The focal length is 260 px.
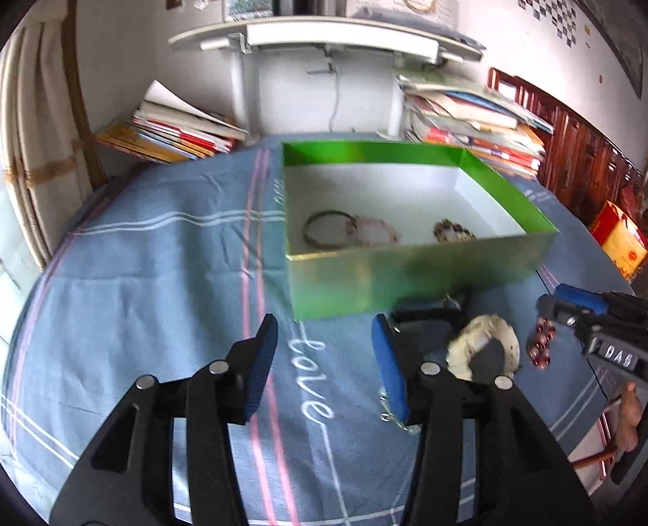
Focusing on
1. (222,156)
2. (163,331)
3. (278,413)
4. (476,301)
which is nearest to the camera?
(278,413)

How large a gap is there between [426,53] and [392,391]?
1.223ft

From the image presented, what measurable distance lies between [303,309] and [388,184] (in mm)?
240

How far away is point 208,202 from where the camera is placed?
0.322 metres

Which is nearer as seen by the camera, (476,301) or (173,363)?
(173,363)

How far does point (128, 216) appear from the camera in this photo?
0.303 meters

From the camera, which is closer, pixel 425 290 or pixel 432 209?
pixel 425 290

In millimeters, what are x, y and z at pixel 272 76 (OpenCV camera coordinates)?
(-116, -418, 455)

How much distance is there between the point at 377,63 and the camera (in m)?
0.450

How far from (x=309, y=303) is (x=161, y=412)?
0.436 feet

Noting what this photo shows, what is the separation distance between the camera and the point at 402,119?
504 millimetres

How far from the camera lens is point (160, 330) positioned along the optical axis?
18.6 cm

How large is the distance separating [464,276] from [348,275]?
0.106 m

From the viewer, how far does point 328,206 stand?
310 millimetres

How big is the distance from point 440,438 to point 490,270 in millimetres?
197

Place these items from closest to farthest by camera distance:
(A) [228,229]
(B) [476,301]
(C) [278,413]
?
1. (C) [278,413]
2. (B) [476,301]
3. (A) [228,229]

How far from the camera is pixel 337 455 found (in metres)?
0.129

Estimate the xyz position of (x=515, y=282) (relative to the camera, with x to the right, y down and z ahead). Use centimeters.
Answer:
(21.8, 2.4, 22.9)

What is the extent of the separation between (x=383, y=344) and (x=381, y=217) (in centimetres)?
22.5

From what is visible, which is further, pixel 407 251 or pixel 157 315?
pixel 157 315

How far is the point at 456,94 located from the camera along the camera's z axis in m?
0.317

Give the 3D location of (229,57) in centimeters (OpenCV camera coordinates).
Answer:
(-20.7, -44.6, 39.2)

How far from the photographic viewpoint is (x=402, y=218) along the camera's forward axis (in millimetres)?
300
